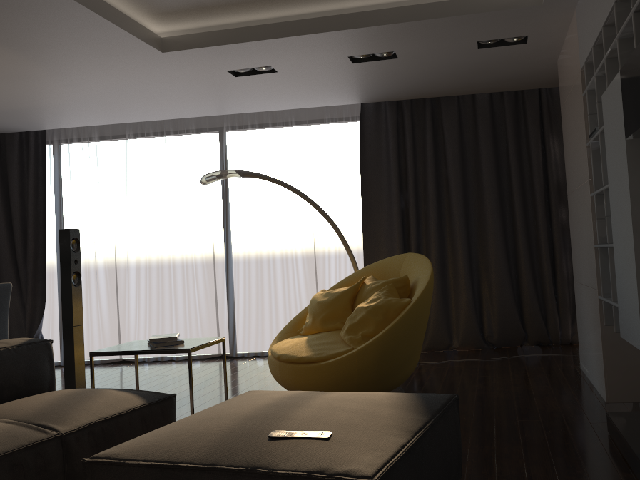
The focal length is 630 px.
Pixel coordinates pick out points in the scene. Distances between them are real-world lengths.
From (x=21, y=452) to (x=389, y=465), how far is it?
1.38 m

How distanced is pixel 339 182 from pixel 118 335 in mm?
2909

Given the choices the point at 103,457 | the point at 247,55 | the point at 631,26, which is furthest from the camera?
the point at 247,55

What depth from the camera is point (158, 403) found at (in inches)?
120

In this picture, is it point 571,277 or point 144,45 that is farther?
point 571,277

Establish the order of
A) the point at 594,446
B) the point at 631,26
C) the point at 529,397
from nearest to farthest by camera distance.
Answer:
the point at 631,26 < the point at 594,446 < the point at 529,397

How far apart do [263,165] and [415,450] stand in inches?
200

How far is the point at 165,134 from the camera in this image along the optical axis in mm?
6972

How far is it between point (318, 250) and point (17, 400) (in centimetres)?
394

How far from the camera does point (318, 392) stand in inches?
108

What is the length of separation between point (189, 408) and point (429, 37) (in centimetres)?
311

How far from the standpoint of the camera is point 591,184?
381cm

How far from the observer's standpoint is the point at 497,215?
19.6 feet

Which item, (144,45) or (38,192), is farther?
(38,192)

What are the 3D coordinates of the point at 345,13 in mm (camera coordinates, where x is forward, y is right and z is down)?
(4124, 172, -1497)

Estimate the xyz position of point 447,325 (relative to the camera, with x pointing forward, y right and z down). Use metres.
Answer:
(6.17, 1.26, 0.85)

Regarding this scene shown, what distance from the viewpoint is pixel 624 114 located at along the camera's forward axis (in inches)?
106

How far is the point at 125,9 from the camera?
418 cm

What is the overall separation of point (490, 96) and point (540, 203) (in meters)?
1.16

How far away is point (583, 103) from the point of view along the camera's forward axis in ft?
12.6

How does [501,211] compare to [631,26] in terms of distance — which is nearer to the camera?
[631,26]

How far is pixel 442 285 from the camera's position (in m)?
6.14

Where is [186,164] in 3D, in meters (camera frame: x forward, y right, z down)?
(6.99, -1.44, -0.83)
